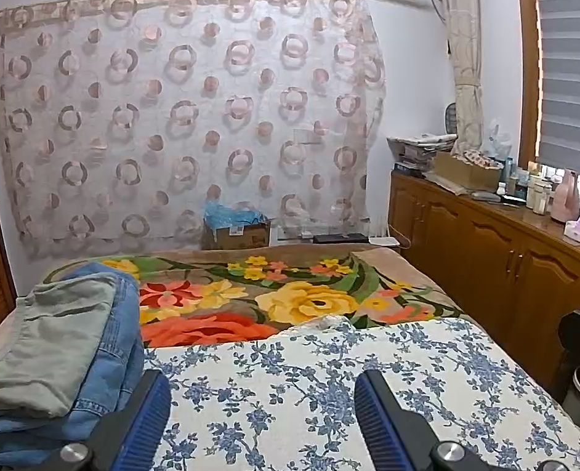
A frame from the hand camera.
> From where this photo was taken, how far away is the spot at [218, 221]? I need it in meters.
2.06
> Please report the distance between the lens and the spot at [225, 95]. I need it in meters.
1.98
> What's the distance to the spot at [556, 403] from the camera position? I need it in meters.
0.37
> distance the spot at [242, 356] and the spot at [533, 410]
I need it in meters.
0.39
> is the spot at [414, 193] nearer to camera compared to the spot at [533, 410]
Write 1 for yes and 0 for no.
0
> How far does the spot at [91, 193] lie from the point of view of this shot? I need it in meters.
1.93
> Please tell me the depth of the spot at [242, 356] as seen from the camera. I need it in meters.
0.48
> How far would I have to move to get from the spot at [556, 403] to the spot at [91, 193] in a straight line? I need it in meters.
2.19
